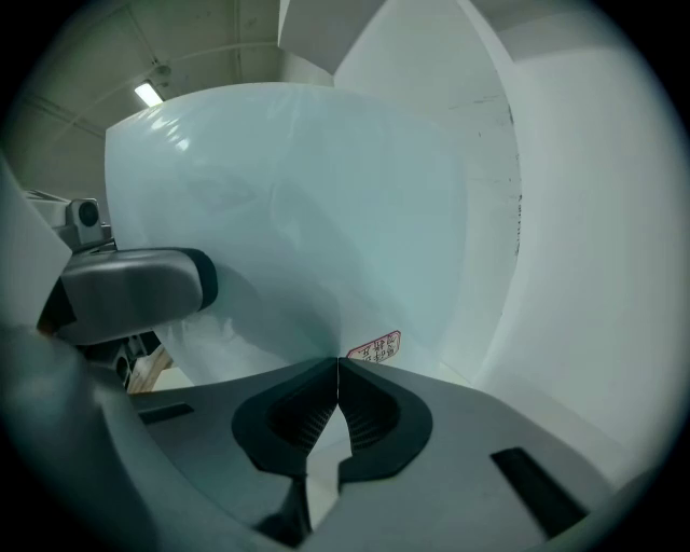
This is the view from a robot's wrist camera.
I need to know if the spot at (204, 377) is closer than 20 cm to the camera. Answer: Yes.
